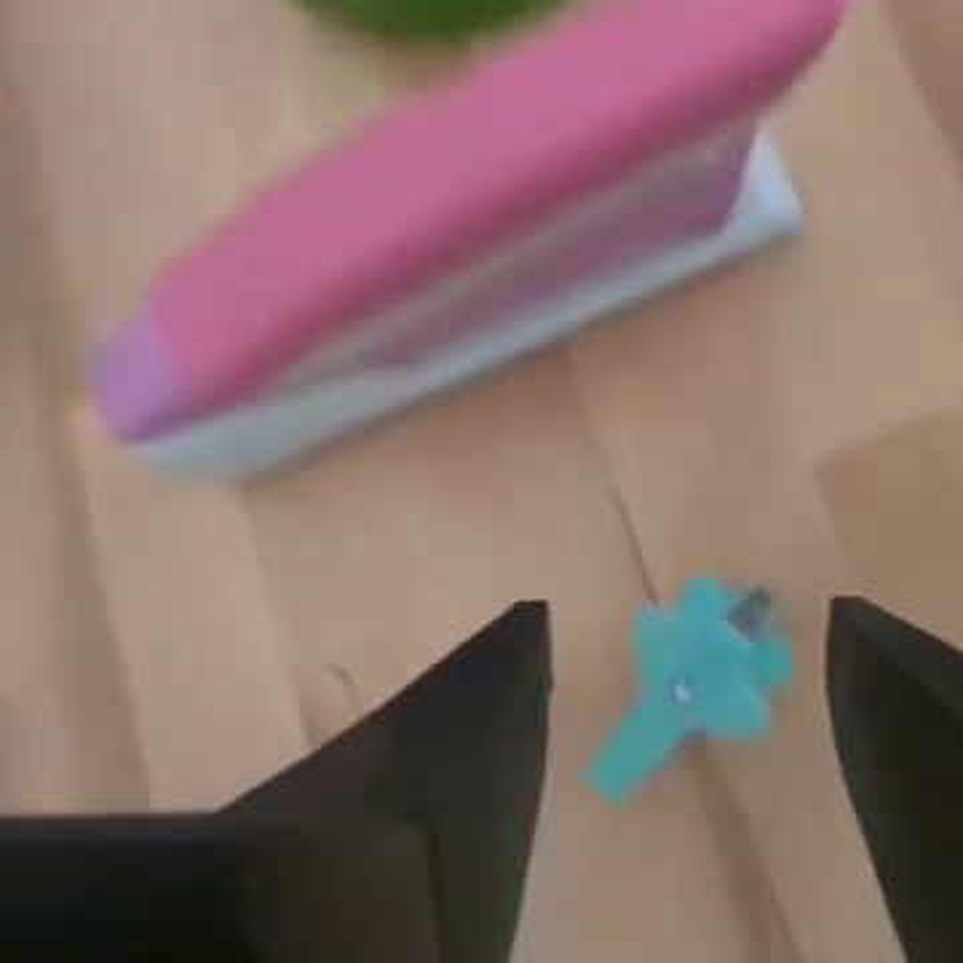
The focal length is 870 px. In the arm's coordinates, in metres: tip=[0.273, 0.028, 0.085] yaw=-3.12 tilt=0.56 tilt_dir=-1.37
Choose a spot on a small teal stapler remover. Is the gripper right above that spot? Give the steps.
Small teal stapler remover: at (686, 686)
Spot straight below the gripper: (705, 645)
Gap right in the picture ≈ -0.004 m
Gap up in the picture ≈ -0.009 m
Picture right, in the arm's axes = (cos(yaw), sin(yaw)) = (cos(-3.12), sin(-3.12)) = (-1.000, -0.022)
Picture up, in the arm's axes = (-sin(yaw), cos(yaw)) = (0.022, -1.000)
Move = gap right * picture right + gap up * picture up = -0.004 * (-1.000, -0.022) + (-0.009) * (0.022, -1.000) = (0.004, 0.009) m
Target = tip + move = (0.273, 0.028) + (0.004, 0.009) = (0.277, 0.037) m
Length of the move = sqrt(0.004^2 + 0.009^2) = 0.010 m
Lined up (within 0.02 m)? 0.010 < 0.02, so yes
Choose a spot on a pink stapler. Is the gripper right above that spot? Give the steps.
Pink stapler: at (456, 220)
Spot straight below the gripper: (705, 645)
Gap right in the picture ≈ -0.044 m
Gap up in the picture ≈ 0.078 m
Picture right, in the arm's axes = (cos(yaw), sin(yaw)) = (cos(-3.12), sin(-3.12)) = (-1.000, -0.022)
Picture up, in the arm's axes = (-sin(yaw), cos(yaw)) = (0.022, -1.000)
Move = gap right * picture right + gap up * picture up = -0.044 * (-1.000, -0.022) + 0.078 * (0.022, -1.000) = (0.046, -0.077) m
Target = tip + move = (0.273, 0.028) + (0.046, -0.077) = (0.319, -0.049) m
Length of the move = sqrt(0.046^2 + (-0.077)^2) = 0.090 m
Lined up (within 0.02 m)? 0.090 >= 0.02, so no
